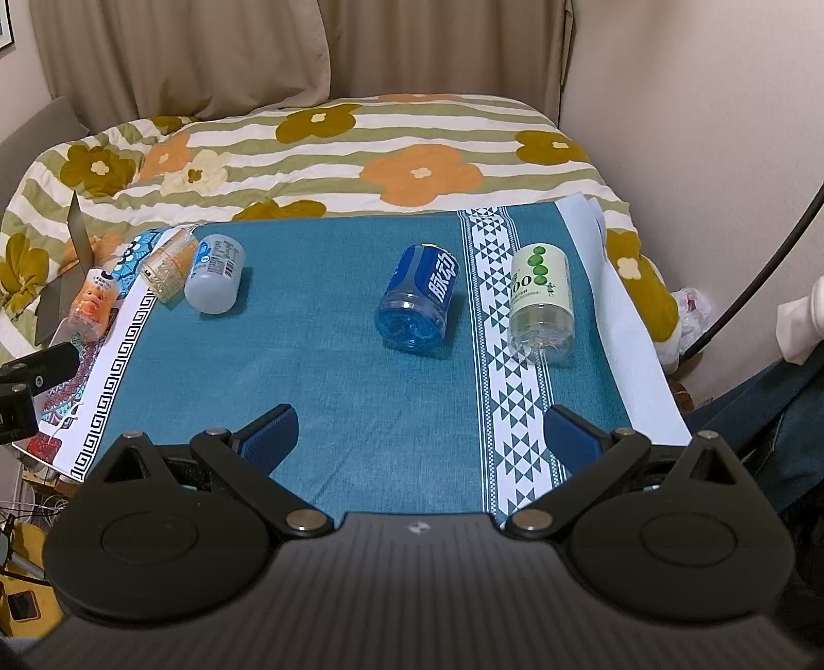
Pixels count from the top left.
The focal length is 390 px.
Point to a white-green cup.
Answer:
(541, 304)
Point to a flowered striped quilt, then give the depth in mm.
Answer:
(335, 150), 976 millimeters
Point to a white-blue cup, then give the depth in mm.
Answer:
(215, 281), 362 millimeters
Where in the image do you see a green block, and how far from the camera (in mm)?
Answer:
I don't see any green block in this image.
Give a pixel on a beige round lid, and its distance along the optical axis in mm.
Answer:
No beige round lid in view, so I can't say.
